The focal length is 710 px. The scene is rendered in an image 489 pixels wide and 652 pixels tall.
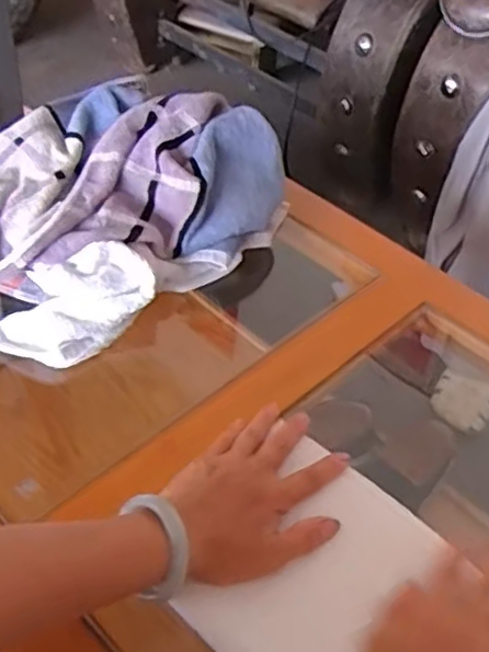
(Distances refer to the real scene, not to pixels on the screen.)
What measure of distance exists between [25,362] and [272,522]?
0.274 m

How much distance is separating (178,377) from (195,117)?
1.351ft

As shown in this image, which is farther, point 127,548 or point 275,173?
point 275,173

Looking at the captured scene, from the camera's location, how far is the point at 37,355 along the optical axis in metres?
0.612

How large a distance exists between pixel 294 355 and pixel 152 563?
295 mm

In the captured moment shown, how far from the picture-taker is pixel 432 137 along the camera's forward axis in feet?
3.929

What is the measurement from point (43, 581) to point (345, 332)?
39.6 cm

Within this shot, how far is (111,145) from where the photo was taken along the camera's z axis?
70.8 cm

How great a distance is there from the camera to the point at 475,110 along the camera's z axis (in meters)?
1.112

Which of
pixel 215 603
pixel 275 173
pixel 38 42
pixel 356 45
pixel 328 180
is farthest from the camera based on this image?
pixel 38 42

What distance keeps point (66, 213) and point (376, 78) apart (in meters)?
0.727

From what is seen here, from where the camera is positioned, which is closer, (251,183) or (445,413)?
(251,183)

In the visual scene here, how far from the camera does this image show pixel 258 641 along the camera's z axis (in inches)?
18.13

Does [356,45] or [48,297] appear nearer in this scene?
[48,297]

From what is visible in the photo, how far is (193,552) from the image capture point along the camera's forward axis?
459 millimetres

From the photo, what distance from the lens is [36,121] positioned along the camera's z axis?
0.739 meters

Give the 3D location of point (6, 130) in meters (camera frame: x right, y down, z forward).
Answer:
(-0.251, -0.204, 0.736)

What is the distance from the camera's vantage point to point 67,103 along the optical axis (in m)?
0.780

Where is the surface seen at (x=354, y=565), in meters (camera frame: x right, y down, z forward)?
(0.079, 0.174, 0.514)

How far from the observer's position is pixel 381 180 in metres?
1.355

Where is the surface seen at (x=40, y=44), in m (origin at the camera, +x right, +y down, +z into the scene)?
(-0.544, -0.746, 1.874)

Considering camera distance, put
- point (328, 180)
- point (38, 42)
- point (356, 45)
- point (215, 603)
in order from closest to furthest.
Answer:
point (215, 603) < point (356, 45) < point (328, 180) < point (38, 42)

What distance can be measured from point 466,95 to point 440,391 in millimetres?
460
